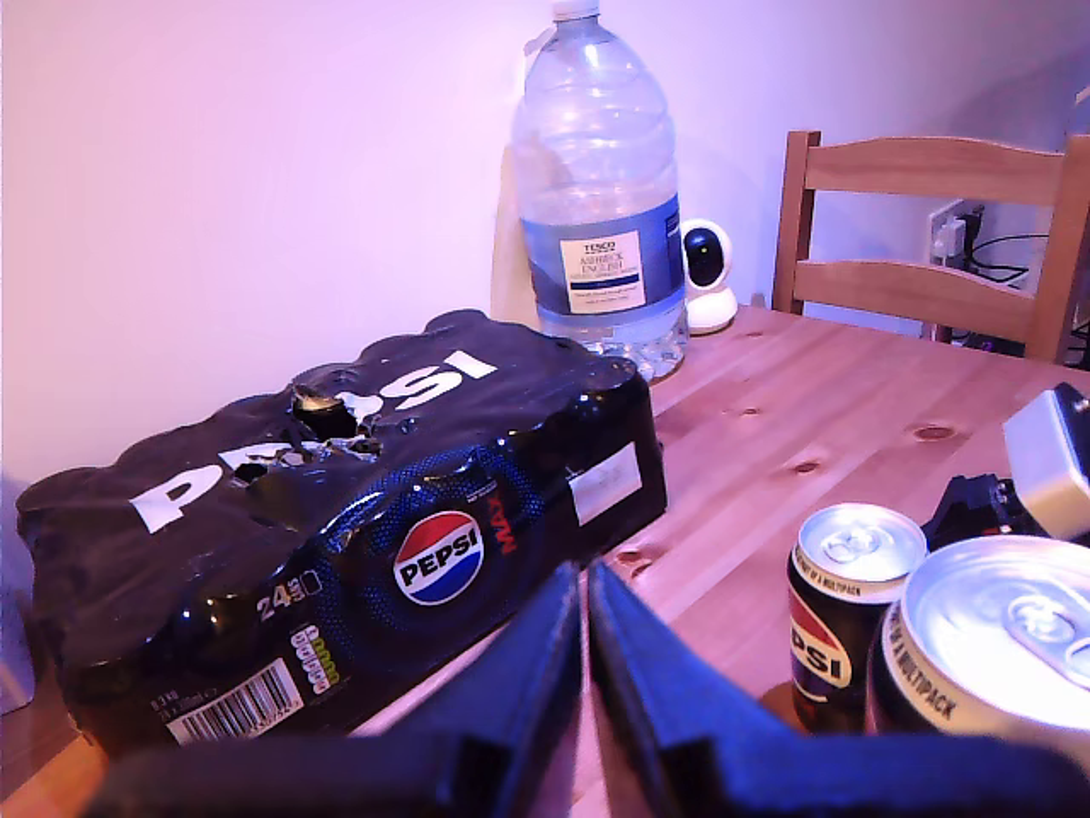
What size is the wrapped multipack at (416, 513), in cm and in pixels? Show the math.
Physical size ≈ 37.2 cm
Endpoints: (55, 662), (651, 418)
Size in the image = √((651 − 55)² + (662 − 418)²) = 644 px
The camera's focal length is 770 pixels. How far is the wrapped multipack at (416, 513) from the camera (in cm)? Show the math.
Distance from the camera = focal length × physical size ÷ size in the image = 770 × 37.2 ÷ 644 = 44.5 cm
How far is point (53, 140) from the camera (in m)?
0.509
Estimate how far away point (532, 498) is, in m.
0.495
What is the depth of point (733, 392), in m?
0.729
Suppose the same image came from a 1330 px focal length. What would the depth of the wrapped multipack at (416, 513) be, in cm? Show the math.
Distance from the camera = focal length × physical size ÷ size in the image = 1330 × 37.2 ÷ 644 = 76.8 cm
